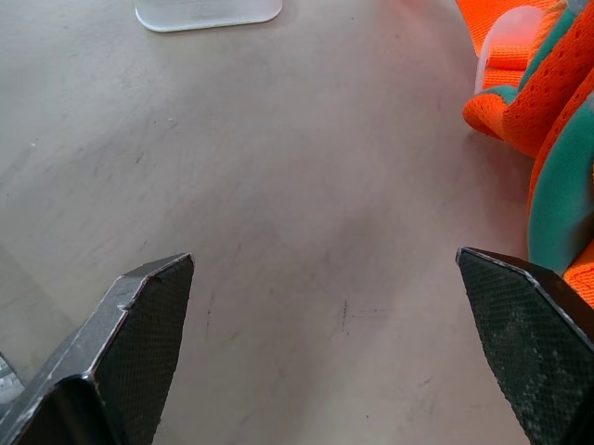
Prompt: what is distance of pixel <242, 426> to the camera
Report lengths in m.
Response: ~0.111 m

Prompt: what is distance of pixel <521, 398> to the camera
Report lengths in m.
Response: ~0.074 m

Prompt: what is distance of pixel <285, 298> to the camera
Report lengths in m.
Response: ~0.133 m

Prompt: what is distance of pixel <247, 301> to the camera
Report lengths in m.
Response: ~0.131 m

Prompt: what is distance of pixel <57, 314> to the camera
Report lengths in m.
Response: ~0.123 m

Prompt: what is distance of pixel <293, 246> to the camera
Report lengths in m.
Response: ~0.143 m

